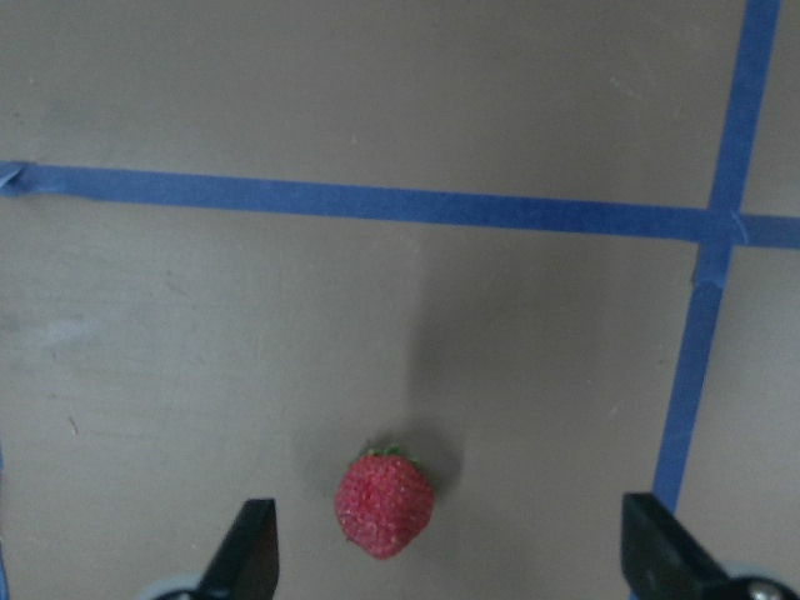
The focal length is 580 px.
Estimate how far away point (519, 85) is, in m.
0.169
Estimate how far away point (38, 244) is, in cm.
18.3
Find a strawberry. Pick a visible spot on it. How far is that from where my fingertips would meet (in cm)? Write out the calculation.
Where the fingertips would meet: pixel (445, 510), depth: about 16.0 cm
Strawberry: pixel (384, 496), depth: about 17.6 cm
Forward = object depth - fingertip depth = 17.6 - 16.0 = 1.6 cm
Right of the fingertips: about -1.7 cm
Down from the fingertips: about 0.1 cm
Distance = sqrt(forward^2 + right^2 + down^2) = sqrt(1.6^2 + (-1.7)^2 + 0.1^2) = 2.3 cm
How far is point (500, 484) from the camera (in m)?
0.201
